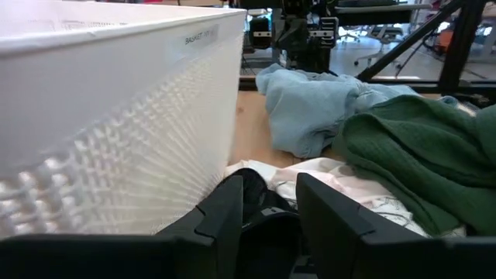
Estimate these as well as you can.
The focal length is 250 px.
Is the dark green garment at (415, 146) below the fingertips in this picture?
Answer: no
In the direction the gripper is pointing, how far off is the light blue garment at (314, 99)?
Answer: 11.1 inches
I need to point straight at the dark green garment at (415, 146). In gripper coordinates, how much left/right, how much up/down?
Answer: right 6.4 inches, down 1.5 inches
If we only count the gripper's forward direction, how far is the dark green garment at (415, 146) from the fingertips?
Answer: 5.7 inches
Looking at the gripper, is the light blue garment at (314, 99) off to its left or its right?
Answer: right
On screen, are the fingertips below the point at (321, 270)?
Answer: no
